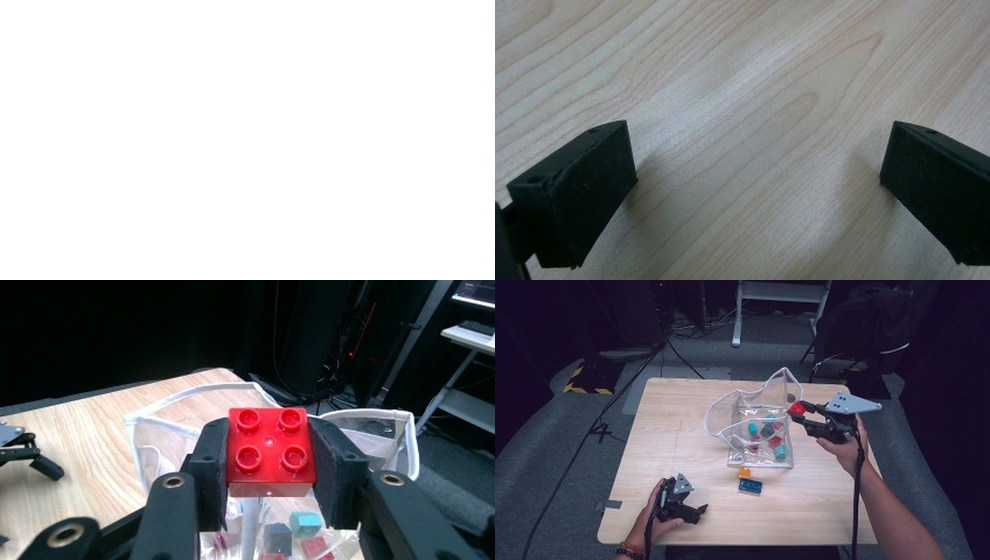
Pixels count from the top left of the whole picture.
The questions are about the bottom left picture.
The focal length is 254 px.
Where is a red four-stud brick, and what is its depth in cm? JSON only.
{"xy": [269, 447], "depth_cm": 9.8}
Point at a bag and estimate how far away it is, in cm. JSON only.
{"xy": [175, 438], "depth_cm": 24.7}
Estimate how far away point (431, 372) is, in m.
1.793
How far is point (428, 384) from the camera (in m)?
1.814
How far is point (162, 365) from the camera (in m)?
1.504
